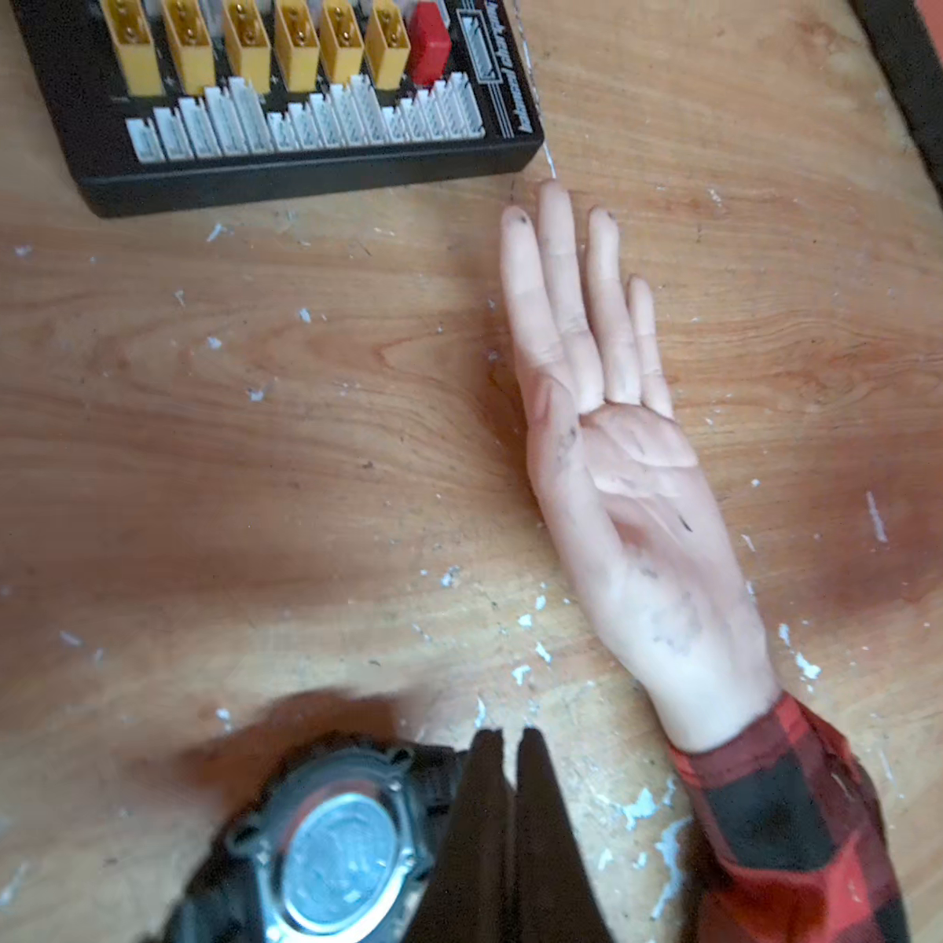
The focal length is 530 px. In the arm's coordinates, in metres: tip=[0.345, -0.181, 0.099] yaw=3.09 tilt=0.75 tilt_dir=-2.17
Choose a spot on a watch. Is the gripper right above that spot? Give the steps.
Watch: at (333, 849)
Spot straight below the gripper: (394, 664)
Gap right in the picture ≈ -0.019 m
Gap up in the picture ≈ -0.038 m
Picture right, in the arm's axes = (cos(yaw), sin(yaw)) = (cos(3.09), sin(3.09)) = (-0.999, 0.052)
Picture up, in the arm's axes = (-sin(yaw), cos(yaw)) = (-0.052, -0.999)
Move = gap right · picture right + gap up · picture up = -0.019 · (-0.999, 0.052) + (-0.038) · (-0.052, -0.999) = (0.021, 0.037) m
Target = tip + move = (0.345, -0.181) + (0.021, 0.037) = (0.366, -0.144) m
Length of the move = √(0.021² + 0.037²) = 0.043 m
Lined up (within 0.02 m)? 0.043 ≥ 0.02, so no
